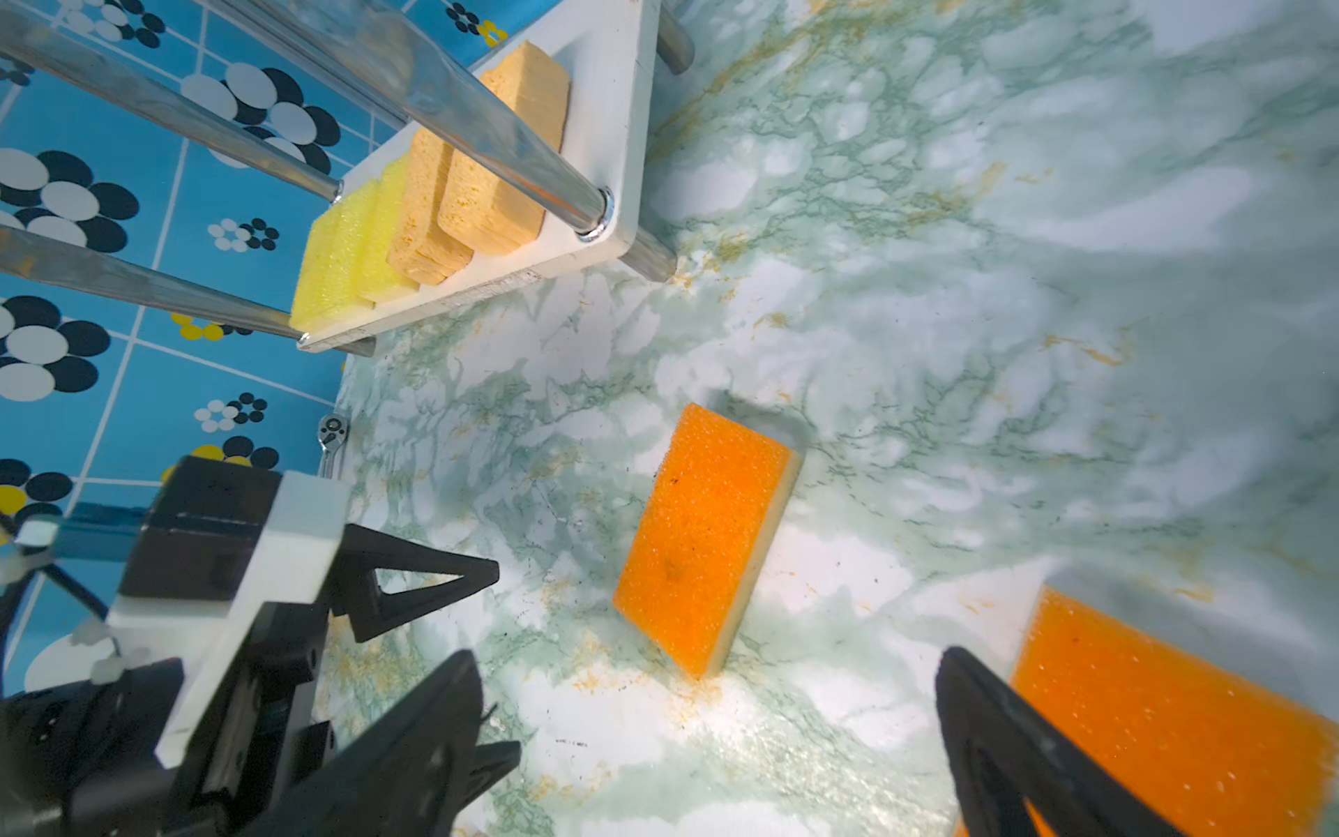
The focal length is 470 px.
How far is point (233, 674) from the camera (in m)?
0.179
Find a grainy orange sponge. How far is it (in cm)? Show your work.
Position in the image: (727, 472)
Endpoints: (659, 646), (746, 428)
Apparent size = √((746 - 659)² + (646 - 428)²) = 235 px
Real size ≈ 11.5 cm
Distance from the camera = focal length · real size / apparent size = 470 · 11.5 / 235 = 23.0 cm
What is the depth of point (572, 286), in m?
0.373
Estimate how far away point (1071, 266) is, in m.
0.191
